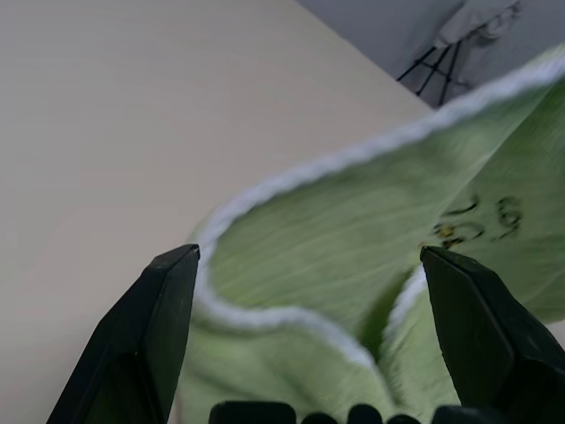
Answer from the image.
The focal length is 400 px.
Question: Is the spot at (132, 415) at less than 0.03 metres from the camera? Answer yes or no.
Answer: no

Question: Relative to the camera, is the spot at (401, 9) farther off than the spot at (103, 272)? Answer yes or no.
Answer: yes

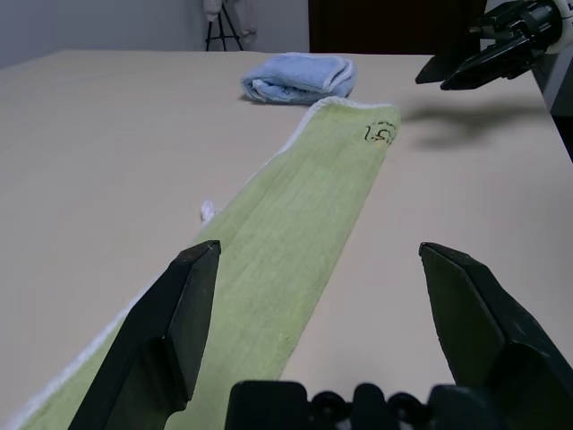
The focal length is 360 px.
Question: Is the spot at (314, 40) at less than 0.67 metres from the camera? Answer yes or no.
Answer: no

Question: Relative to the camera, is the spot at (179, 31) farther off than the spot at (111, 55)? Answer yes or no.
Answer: yes

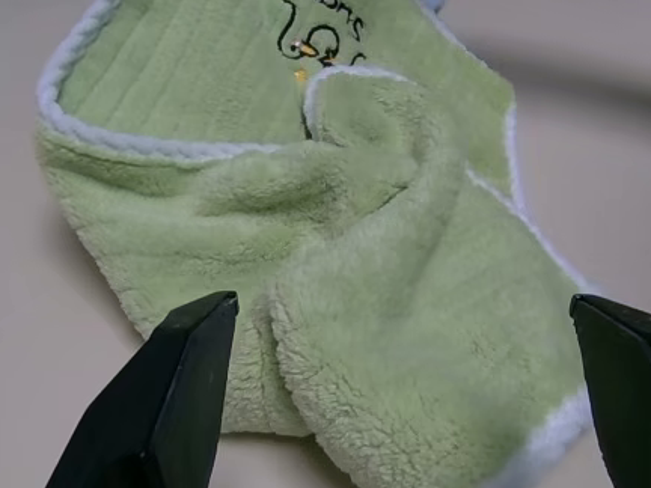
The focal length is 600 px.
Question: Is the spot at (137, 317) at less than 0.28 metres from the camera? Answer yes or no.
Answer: yes

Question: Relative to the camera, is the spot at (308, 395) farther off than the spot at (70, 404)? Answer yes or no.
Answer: no

